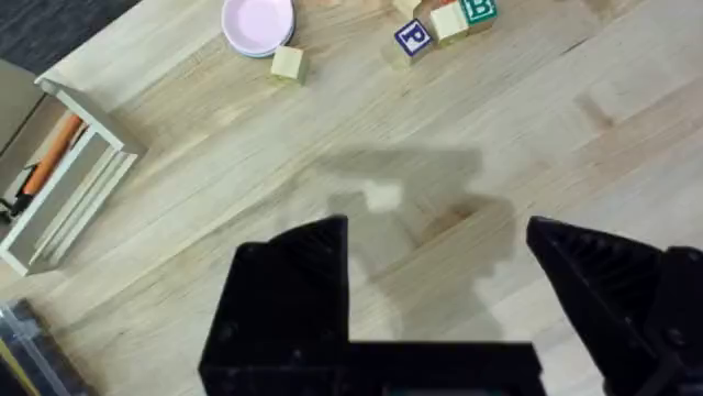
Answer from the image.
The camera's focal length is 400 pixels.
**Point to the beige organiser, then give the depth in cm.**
(55, 188), 44.3 centimetres

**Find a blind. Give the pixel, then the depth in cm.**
not in the image

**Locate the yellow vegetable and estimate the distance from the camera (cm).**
can't see any yellow vegetable

